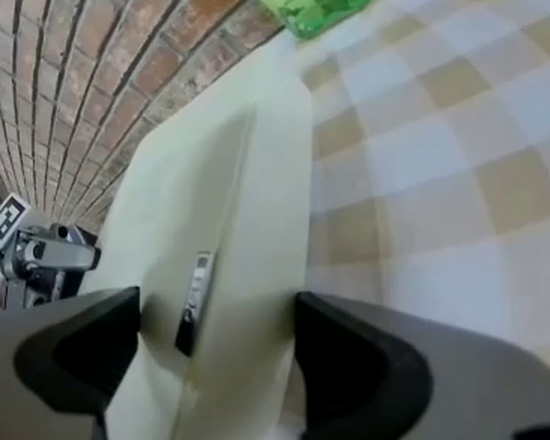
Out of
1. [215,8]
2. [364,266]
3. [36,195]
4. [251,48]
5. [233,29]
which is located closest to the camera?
[364,266]

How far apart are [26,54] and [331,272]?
57.3cm

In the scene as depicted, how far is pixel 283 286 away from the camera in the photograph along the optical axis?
9.2 centimetres

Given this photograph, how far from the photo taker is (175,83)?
0.299m

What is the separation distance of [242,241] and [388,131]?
10.5 centimetres

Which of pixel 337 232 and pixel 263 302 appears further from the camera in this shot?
pixel 337 232

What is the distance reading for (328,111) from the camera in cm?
15.6

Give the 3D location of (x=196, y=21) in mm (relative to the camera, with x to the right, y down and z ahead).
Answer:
(-89, -255, 212)

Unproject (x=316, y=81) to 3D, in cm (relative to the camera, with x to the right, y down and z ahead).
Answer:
(4.0, -11.5, 17.5)

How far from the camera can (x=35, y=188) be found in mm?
730

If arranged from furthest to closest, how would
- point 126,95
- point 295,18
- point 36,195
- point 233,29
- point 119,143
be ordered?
1. point 36,195
2. point 119,143
3. point 126,95
4. point 233,29
5. point 295,18

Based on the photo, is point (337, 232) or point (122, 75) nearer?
point (337, 232)

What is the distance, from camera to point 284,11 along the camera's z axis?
164mm

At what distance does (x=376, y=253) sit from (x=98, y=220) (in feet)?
4.515

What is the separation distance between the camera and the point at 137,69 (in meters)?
0.266

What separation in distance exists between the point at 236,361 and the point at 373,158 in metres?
0.118

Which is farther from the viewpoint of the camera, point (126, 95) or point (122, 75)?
point (126, 95)

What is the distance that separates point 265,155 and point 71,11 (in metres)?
0.384

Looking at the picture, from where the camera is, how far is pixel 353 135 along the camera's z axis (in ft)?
0.453

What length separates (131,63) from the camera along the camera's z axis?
25.4cm

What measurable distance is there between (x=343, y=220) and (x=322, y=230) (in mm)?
14

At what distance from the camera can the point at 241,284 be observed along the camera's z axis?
0.255ft

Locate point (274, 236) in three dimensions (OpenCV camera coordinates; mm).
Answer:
(0, 7, 94)
